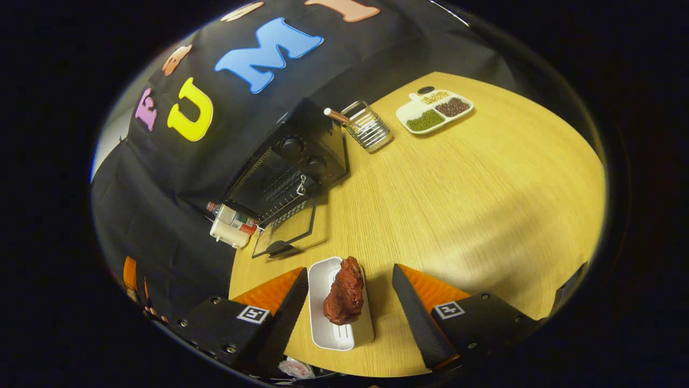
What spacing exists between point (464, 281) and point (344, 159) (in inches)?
13.58

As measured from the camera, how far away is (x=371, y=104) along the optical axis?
0.535 metres

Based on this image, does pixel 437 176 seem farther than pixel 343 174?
No

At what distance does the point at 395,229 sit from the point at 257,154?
0.974 feet

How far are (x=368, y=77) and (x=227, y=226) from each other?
0.807 m

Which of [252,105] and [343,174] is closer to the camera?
[343,174]

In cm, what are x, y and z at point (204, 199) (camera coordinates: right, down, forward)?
(-86.4, 1.4, 79.2)

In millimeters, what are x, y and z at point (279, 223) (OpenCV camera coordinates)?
(-178, 76, 426)

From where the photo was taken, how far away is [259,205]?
488mm

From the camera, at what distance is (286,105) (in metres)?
0.528

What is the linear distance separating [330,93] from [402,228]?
1.795 ft

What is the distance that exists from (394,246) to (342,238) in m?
0.104

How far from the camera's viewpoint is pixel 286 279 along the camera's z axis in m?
0.118

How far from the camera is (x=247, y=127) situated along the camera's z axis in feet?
1.898

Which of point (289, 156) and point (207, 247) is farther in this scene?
point (207, 247)

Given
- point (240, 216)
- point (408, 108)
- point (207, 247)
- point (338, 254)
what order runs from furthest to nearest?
1. point (207, 247)
2. point (240, 216)
3. point (408, 108)
4. point (338, 254)

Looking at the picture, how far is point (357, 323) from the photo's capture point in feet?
0.482

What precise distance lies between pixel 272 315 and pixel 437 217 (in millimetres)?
202

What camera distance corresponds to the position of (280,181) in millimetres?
511

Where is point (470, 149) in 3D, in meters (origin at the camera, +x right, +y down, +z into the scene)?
(0.183, -0.081, 0.198)

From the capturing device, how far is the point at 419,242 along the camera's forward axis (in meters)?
0.191

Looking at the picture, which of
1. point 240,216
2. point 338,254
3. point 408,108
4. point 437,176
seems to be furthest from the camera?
point 240,216

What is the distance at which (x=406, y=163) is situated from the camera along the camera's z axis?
0.280 m
